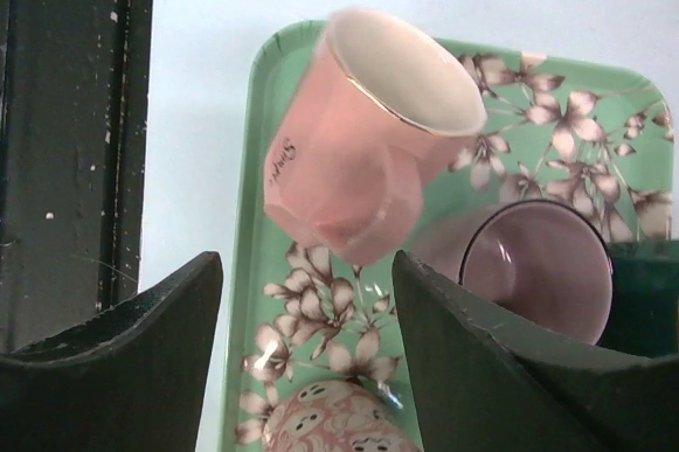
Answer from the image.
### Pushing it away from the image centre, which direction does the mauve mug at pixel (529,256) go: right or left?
right

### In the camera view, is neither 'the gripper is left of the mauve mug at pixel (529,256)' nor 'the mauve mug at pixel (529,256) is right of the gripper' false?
yes

